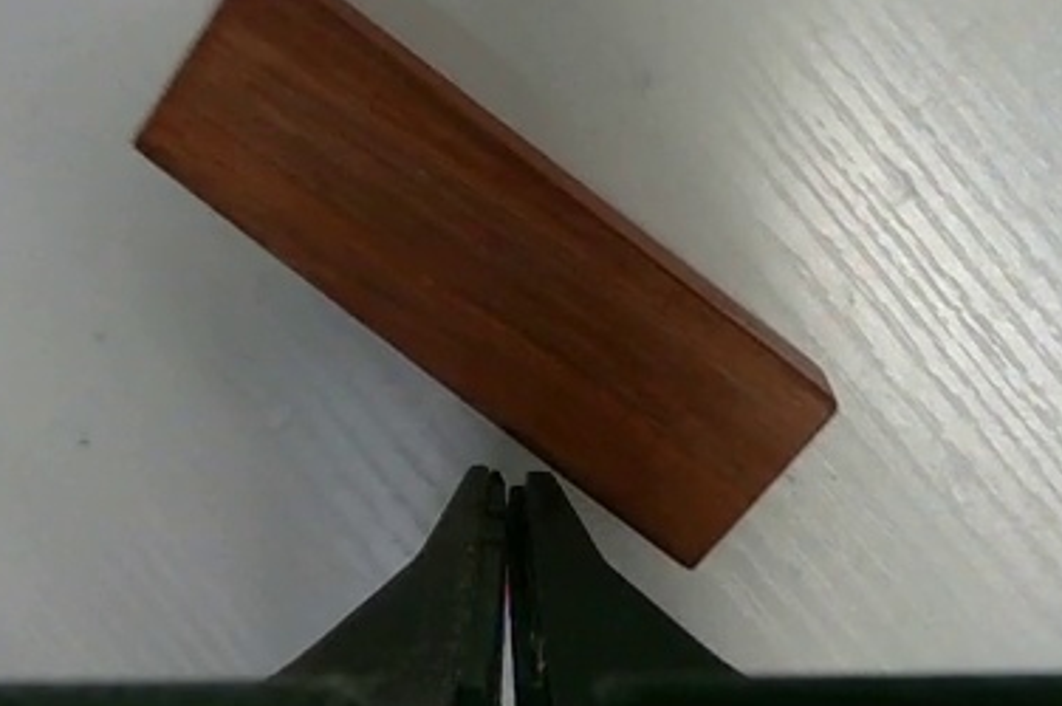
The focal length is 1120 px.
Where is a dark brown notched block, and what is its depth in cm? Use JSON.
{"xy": [331, 145], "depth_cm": 12.8}
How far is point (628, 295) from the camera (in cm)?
12.8
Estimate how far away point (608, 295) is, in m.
0.128
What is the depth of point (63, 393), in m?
0.158
